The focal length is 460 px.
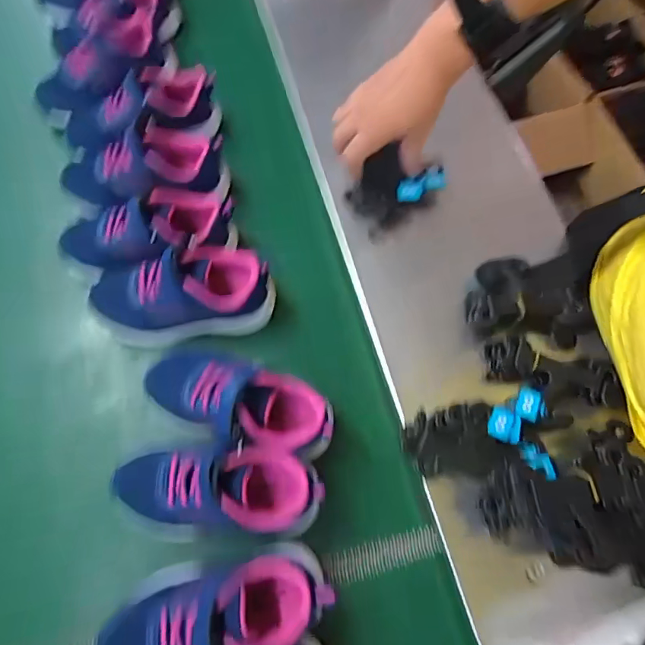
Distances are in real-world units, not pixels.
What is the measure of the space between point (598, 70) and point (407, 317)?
1.046 meters

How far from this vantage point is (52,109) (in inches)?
21.26

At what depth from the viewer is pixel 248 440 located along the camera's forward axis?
0.368 m

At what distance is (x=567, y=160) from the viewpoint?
123.0 centimetres

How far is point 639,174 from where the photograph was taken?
47.84 inches

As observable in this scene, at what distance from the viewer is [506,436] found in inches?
15.18

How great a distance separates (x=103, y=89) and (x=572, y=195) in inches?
46.21

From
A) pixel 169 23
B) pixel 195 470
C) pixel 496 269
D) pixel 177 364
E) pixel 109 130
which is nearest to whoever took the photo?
pixel 195 470

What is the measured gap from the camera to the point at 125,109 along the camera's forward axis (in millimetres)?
502

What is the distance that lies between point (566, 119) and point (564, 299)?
1010 mm

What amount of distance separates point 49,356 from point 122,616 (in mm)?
723

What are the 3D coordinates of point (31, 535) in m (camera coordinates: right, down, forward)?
(-0.275, 0.202, 0.436)

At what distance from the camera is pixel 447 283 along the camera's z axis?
0.792 meters

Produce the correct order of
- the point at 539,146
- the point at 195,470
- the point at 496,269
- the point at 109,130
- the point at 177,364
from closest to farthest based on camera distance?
the point at 195,470
the point at 177,364
the point at 496,269
the point at 109,130
the point at 539,146

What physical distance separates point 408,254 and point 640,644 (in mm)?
602

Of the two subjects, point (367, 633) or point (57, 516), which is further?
point (57, 516)

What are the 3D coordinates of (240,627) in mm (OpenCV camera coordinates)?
(-55, 207, 312)

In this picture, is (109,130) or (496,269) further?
(109,130)

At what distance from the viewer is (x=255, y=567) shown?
342 millimetres

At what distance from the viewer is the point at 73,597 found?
405 millimetres

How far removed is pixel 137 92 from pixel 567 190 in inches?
44.90

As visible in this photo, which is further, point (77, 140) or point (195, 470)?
point (77, 140)

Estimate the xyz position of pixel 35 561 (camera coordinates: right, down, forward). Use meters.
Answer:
(-0.263, 0.219, 0.422)
